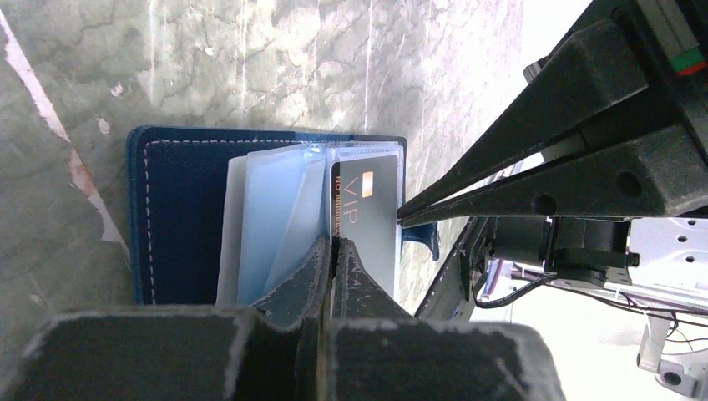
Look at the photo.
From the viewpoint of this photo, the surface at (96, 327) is 3.3 cm away.
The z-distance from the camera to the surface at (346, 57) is 15.9 cm.
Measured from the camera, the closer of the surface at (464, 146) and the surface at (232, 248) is the surface at (232, 248).
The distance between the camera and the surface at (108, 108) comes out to 8.2 cm.
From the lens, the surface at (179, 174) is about 9.6 cm away.
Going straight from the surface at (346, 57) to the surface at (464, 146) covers 20.8 cm.
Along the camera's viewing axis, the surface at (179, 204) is 9.7 cm out.
